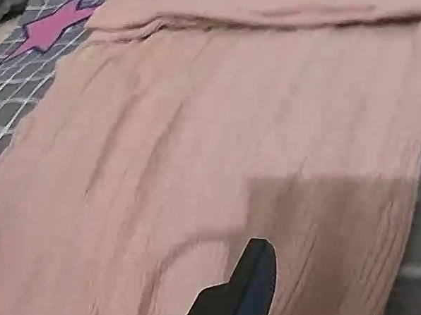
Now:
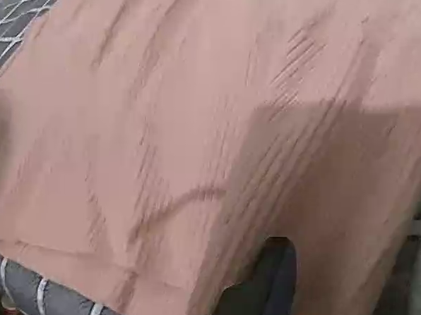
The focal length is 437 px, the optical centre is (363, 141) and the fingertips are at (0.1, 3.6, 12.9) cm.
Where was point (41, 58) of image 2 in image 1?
[31, 162]
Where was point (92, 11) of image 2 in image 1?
[78, 120]
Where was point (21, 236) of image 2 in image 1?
out of view
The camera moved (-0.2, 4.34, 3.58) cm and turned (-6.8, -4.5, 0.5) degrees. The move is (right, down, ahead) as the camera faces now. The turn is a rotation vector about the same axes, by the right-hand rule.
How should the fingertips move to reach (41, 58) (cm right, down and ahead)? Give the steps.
Same point in image 1: (31, 162)
Lens distortion: too large to triangulate
Estimated depth ≈ 23.0 cm
Right of the camera ≈ -21.6 cm
Down from the camera ≈ -5.6 cm
From the fingertips = (right, down, depth) − fingertips = (-21.6, -5.6, 23.0) − (0.1, 3.6, 12.9) = (-21.7, -9.2, 10.1) cm
Between the fingers? no
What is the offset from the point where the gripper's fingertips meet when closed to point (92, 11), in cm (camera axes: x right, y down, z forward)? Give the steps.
Same point in image 1: (78, 120)
Lens distortion: too large to triangulate
Estimated depth ≈ 25.0 cm
Right of the camera ≈ -18.8 cm
Down from the camera ≈ -9.0 cm
From the fingertips = (right, down, depth) − fingertips = (-18.8, -9.0, 25.0) − (0.1, 3.6, 12.9) = (-18.9, -12.6, 12.1) cm
Between the fingers? no
